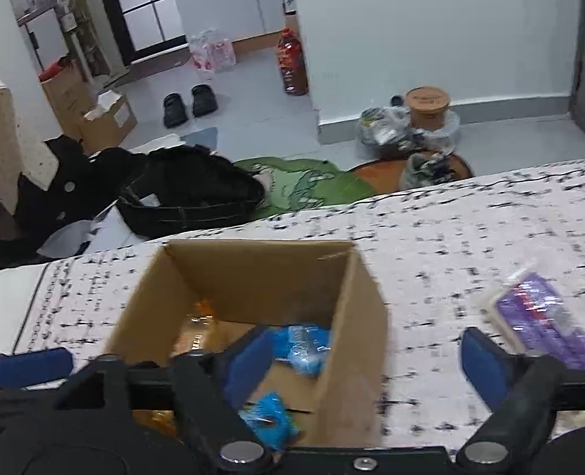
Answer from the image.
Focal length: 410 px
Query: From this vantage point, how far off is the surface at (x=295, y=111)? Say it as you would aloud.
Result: One hundred fifty-nine centimetres
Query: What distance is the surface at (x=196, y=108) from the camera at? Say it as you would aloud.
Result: One hundred seventy-six centimetres
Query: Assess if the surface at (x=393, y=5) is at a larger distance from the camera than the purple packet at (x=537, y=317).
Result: Yes
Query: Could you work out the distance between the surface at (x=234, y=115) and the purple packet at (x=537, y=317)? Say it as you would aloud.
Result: One hundred sixty-two centimetres
